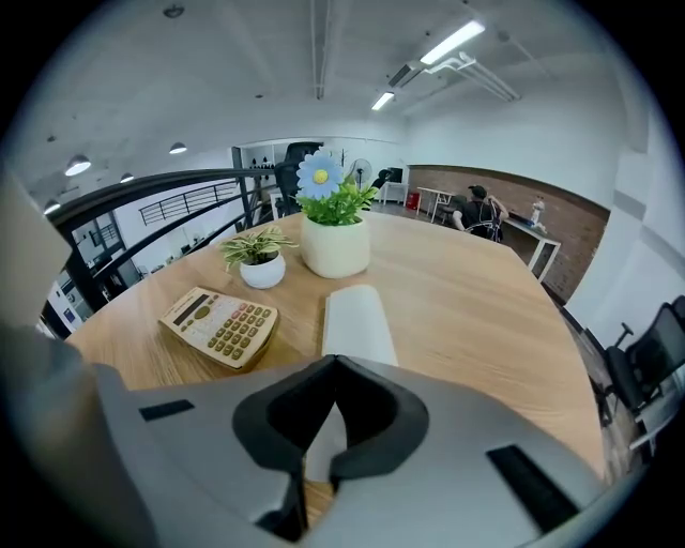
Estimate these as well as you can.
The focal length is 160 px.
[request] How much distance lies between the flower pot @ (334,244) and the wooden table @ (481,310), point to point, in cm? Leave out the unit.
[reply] 23.6
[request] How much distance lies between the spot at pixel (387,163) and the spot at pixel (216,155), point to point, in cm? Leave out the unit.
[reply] 559.8
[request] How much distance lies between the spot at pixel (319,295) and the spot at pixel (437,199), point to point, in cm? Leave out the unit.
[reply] 410.5
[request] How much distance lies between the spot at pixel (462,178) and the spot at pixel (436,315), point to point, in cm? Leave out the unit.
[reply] 411.4
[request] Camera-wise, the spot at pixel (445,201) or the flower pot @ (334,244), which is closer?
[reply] flower pot @ (334,244)
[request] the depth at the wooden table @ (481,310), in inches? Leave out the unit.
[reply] 7.4
